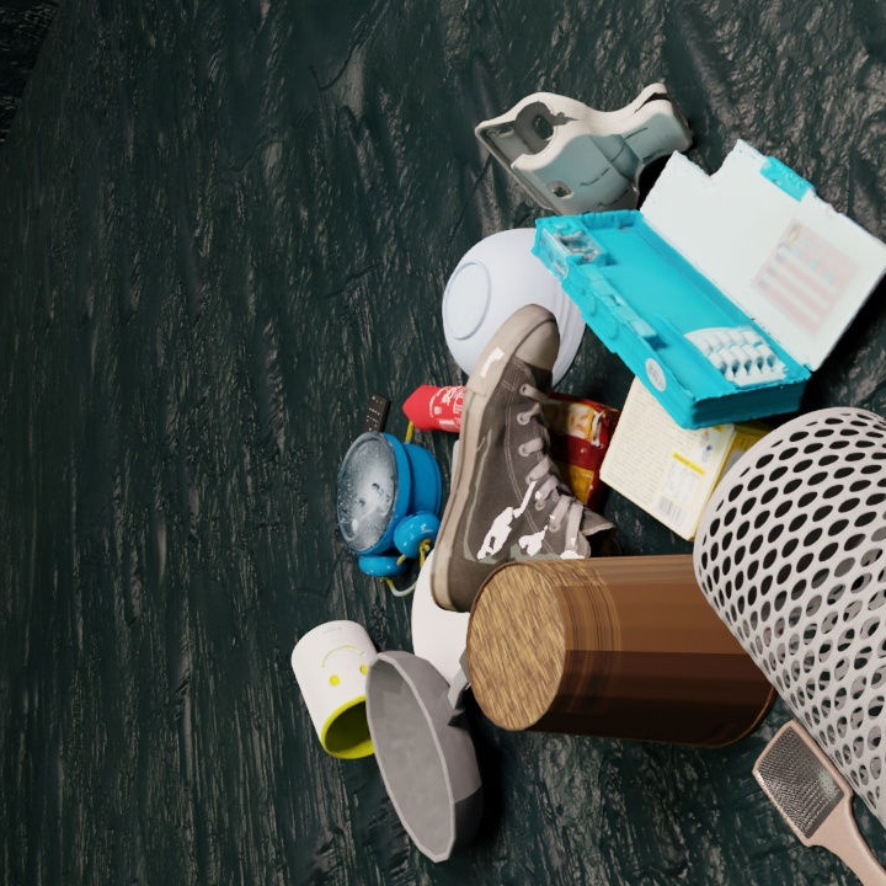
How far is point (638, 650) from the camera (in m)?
0.66
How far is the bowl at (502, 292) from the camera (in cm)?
95.7
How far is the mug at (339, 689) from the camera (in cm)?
107.6
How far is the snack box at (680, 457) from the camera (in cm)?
76.4
